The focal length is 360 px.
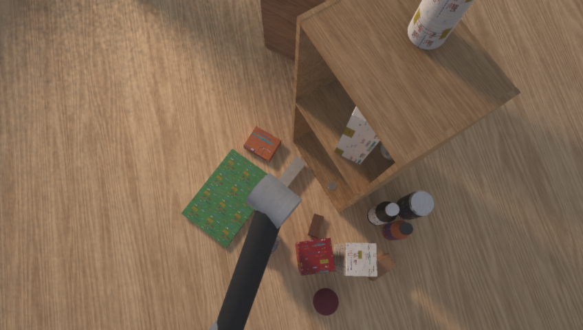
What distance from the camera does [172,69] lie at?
1.122m

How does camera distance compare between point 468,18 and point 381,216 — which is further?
point 468,18

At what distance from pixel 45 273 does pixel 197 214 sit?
43.2 centimetres

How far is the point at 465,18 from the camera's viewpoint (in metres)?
1.178

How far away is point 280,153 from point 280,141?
1.57 inches

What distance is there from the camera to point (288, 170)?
1.023 metres

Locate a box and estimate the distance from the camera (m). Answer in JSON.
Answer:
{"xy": [383, 265], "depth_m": 0.949}

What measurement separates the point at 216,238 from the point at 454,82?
28.52 inches

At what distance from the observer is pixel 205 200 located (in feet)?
3.330

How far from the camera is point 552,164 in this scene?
3.504ft

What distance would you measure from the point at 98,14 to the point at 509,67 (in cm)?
131.1

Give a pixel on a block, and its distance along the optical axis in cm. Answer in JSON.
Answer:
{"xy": [292, 171], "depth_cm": 102.3}

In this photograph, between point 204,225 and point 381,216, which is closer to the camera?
point 381,216

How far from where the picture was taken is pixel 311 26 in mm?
510

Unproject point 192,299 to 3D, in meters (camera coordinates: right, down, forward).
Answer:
(-0.262, 0.357, 0.968)

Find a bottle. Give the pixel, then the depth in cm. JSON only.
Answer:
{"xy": [383, 213], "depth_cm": 89.0}

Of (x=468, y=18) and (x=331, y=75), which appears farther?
(x=468, y=18)

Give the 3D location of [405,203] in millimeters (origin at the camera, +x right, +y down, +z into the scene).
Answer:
(295, 101, 945)

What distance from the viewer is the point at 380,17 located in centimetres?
51.4

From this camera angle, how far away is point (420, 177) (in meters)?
1.054
